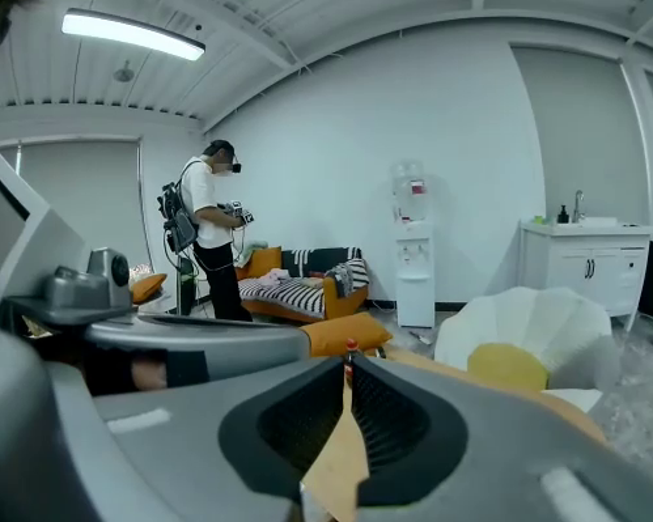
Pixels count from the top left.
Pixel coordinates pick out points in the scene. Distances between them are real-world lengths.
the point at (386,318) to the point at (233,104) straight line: 3.24 m
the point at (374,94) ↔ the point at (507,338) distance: 2.10 m
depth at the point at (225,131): 2.46 m
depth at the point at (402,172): 1.29 m
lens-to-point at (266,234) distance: 2.43 m
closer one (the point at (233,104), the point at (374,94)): the point at (374,94)
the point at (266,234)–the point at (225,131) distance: 1.71 m
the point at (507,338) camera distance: 0.75 m
